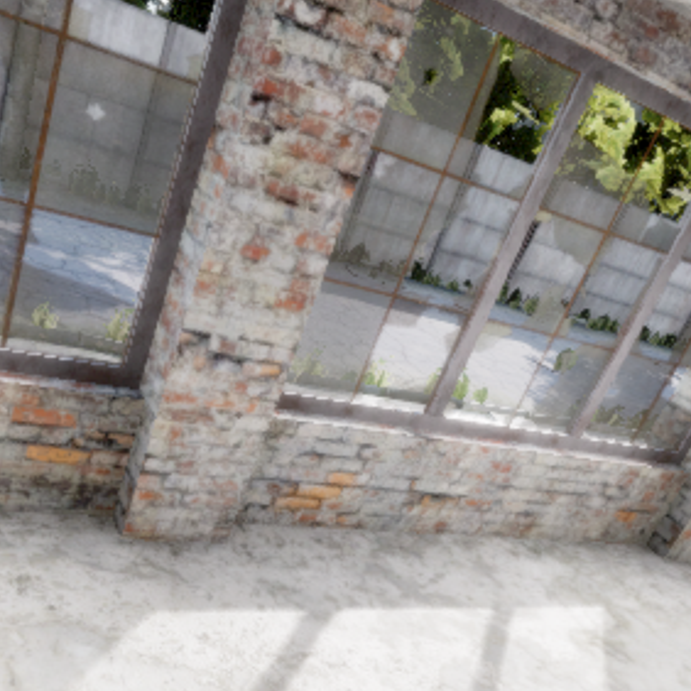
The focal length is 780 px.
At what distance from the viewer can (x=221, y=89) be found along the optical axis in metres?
3.54

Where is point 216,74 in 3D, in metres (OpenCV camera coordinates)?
(-0.56, -1.11, 3.51)

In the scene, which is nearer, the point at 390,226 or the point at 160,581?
the point at 160,581

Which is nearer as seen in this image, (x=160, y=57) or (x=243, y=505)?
(x=243, y=505)

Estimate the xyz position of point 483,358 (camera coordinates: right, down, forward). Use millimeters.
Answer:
(2767, 401, 16319)

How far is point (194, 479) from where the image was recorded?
3890 millimetres

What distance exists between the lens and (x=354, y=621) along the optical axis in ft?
12.8

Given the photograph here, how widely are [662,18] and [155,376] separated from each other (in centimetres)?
309

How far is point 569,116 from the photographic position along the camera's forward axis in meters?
4.46

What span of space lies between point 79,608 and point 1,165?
14436mm

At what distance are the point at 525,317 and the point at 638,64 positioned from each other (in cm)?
1918

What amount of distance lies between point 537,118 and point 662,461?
1076 inches

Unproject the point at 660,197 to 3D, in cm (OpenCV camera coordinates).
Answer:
(1074, -480, 2898)

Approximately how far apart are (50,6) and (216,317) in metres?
15.0

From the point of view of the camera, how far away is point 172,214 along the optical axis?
12.0ft

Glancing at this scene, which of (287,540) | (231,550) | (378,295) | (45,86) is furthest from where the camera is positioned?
(378,295)

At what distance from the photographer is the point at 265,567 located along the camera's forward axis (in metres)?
4.07

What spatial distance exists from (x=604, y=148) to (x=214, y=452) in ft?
93.7

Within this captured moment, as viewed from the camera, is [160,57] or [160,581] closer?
[160,581]

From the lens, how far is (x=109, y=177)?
1786cm

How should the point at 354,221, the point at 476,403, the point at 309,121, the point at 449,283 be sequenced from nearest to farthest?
the point at 309,121
the point at 476,403
the point at 354,221
the point at 449,283

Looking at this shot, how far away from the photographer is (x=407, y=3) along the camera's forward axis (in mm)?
3449

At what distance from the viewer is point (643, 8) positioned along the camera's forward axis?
13.9 ft
